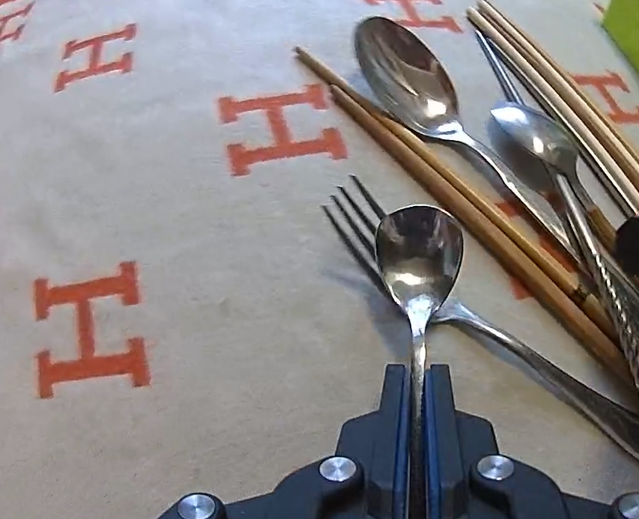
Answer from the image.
The distance from the camera to the spot at (505, 306) is 151 mm.
Relative to the camera, the fork at (355, 224) sits at a depth of 166 mm.
The vector from the spot at (505, 306) to the fork at (355, 224) has a length of 61 mm.
In this image, the depth of the small steel spoon at (420, 252) is roughly 143 mm.
The spot at (141, 316) has a depth from the camera of 151 mm.
Measured point to point, the spot at (336, 275) and the spot at (574, 332) are 88 mm apart.
The vector from the small steel spoon at (420, 252) to the spot at (117, 78) has a length of 171 mm.
The camera is separated from the spot at (336, 275) by 157 mm.
